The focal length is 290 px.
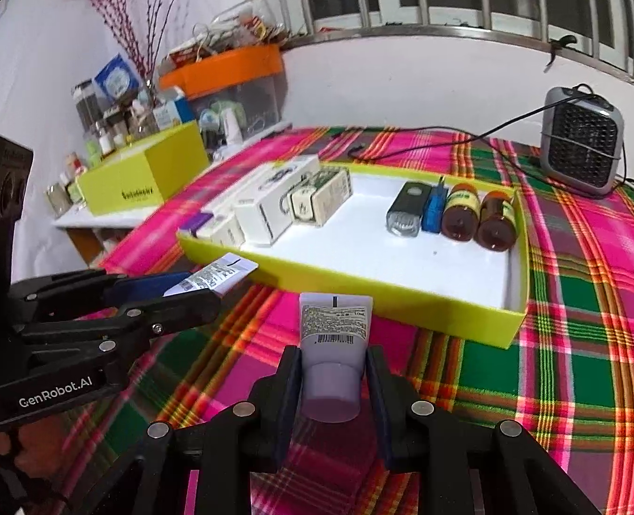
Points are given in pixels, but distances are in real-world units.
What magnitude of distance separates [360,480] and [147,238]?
35.9 cm

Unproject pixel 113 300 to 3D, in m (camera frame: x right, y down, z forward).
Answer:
(-0.119, 0.022, 0.138)

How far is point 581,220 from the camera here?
0.699 ft

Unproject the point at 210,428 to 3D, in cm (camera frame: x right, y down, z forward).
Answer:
(-3.0, 4.5, 6.5)

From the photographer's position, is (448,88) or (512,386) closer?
(512,386)

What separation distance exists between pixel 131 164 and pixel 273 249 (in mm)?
327

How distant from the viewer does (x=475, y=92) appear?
506 millimetres

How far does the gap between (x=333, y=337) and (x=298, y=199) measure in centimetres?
16.5

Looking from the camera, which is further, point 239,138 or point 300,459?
point 239,138

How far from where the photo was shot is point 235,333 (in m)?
0.192

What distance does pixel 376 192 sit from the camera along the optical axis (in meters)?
0.289

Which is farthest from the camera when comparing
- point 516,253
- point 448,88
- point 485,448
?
point 448,88

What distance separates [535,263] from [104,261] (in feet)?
1.603

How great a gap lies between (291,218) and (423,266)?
12.9 cm

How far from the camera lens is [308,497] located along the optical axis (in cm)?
10.3

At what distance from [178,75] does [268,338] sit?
65.5 centimetres

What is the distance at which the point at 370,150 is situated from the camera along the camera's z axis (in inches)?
16.44

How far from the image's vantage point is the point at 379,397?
0.265ft

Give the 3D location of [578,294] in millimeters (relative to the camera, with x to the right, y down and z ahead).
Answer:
(197, 24, 152)

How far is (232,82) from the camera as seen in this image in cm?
51.4

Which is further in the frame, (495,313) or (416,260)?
(416,260)

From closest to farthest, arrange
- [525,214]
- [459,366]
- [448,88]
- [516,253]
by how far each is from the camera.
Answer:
[459,366], [516,253], [525,214], [448,88]

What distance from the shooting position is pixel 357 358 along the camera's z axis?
10.6 cm
